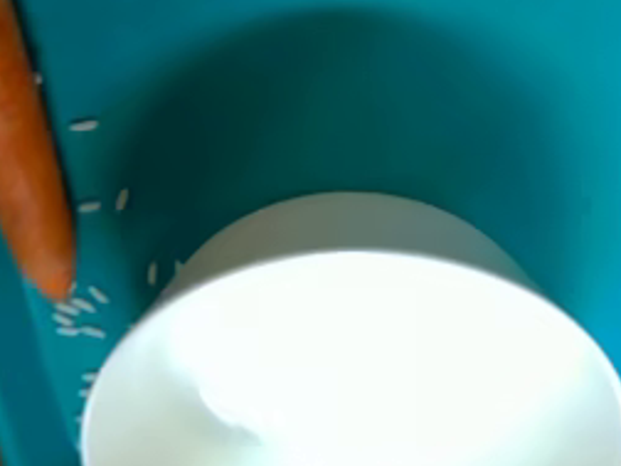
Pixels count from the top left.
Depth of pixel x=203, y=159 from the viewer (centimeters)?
18.8
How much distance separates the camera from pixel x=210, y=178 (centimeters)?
19.1
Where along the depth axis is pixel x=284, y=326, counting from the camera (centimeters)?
20.9
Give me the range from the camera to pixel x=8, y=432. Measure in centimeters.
21.5
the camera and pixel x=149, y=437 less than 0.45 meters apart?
Yep.
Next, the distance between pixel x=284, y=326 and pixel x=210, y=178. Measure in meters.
0.045
